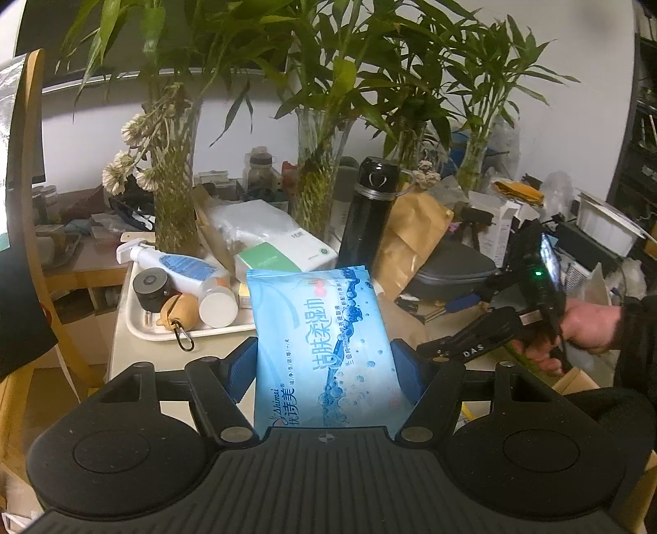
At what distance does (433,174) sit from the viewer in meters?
0.477

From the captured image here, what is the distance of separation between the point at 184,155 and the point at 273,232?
202mm

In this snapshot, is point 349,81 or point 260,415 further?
point 349,81

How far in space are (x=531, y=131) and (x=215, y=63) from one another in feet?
4.671

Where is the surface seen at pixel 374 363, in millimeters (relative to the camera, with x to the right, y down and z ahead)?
(22, 40, 129)

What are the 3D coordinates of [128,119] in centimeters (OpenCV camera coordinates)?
(-63.6, -49.9, 73.6)

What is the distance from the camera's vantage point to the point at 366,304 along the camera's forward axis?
0.145 meters

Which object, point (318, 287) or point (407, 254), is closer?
point (318, 287)

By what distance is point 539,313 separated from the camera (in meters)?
0.234

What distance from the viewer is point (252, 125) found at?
90.3cm

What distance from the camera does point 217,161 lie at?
3.026 ft

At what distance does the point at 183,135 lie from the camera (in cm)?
40.9

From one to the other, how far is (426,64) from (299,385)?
26.21 inches

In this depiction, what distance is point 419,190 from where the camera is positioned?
530 millimetres

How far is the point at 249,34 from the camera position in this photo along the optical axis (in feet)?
1.158

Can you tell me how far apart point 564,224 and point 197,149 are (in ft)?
3.742

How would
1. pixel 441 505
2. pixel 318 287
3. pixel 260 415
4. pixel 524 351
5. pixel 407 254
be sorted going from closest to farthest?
pixel 441 505, pixel 260 415, pixel 318 287, pixel 524 351, pixel 407 254

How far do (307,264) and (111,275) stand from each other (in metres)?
0.530

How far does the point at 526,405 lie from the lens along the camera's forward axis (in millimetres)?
62

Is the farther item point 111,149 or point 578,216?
point 111,149

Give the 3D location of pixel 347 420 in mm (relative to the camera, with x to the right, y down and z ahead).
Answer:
(9, 61, 117)

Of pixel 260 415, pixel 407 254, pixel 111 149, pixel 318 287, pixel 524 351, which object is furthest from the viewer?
pixel 111 149

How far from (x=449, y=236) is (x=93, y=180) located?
1128mm
